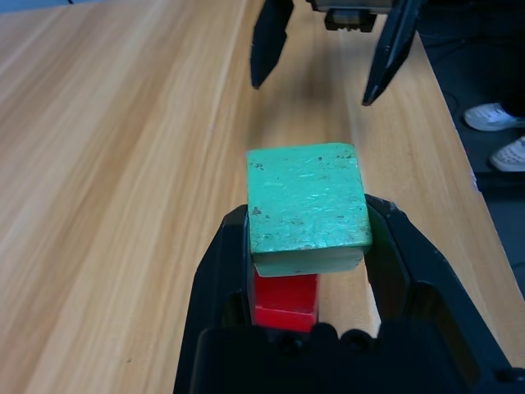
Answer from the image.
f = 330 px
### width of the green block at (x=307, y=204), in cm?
3.9

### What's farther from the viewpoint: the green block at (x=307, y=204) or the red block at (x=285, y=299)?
red block

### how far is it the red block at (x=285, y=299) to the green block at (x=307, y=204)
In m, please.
0.087

